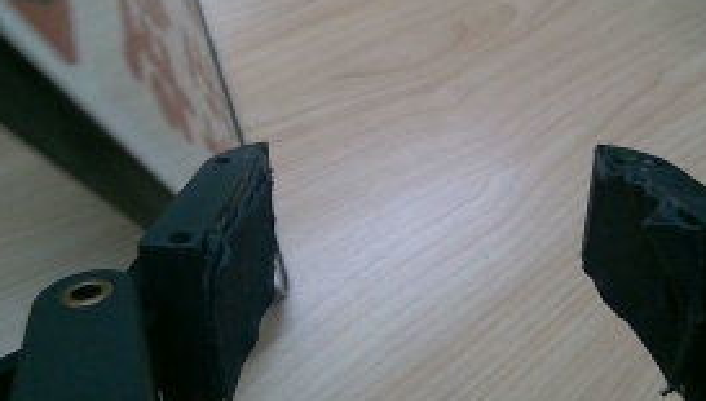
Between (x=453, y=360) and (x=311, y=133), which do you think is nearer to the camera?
(x=453, y=360)

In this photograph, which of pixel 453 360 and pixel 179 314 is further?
pixel 453 360

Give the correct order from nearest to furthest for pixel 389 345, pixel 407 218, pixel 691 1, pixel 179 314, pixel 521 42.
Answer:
pixel 179 314 < pixel 389 345 < pixel 407 218 < pixel 521 42 < pixel 691 1

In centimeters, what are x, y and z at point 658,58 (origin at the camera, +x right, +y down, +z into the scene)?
(20.3, -9.4, 36.0)

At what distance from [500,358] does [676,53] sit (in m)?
0.257

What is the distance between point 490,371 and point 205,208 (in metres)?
0.193

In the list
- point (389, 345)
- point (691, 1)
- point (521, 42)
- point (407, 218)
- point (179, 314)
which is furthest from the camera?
point (691, 1)

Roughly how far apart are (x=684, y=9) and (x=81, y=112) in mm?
429

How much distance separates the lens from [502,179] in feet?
0.957

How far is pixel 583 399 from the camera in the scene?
0.241 m

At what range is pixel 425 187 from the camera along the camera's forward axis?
282 millimetres

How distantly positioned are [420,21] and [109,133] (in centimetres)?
26.9

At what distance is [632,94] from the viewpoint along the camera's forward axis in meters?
0.338

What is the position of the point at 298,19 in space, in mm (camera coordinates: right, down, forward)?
(-31, -106, 324)

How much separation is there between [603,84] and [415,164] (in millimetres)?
144

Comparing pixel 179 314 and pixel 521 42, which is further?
pixel 521 42

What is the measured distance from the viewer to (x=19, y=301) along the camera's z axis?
0.227m

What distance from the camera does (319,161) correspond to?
279 mm

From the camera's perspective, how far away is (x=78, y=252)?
240 millimetres

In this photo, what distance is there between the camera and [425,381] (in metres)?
0.235

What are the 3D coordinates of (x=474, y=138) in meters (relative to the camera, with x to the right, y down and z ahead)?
(0.066, -0.034, 0.302)

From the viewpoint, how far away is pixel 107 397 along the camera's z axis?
0.182 feet

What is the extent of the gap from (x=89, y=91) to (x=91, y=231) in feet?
0.527
